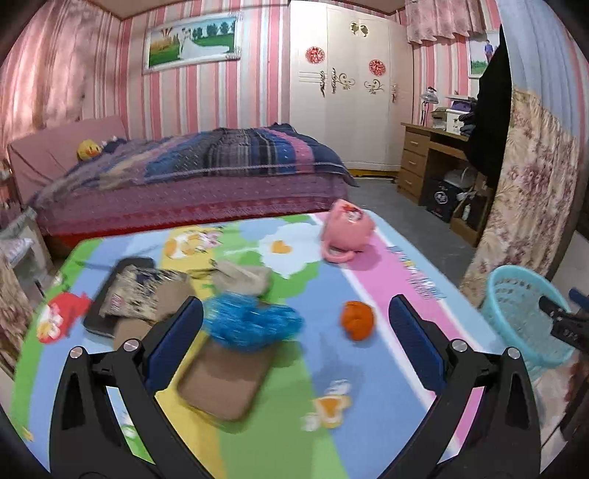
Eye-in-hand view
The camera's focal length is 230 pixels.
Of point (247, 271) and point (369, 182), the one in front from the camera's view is point (247, 271).
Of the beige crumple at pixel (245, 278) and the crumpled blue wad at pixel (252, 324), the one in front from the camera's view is the crumpled blue wad.
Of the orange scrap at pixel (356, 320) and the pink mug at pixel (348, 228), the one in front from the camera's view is the orange scrap.
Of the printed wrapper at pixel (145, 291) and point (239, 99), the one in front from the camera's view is the printed wrapper at pixel (145, 291).
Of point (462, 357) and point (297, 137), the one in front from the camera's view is point (462, 357).
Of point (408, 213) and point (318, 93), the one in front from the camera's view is point (408, 213).
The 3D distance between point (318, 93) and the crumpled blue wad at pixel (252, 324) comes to two thousand four hundred forty-three millimetres.
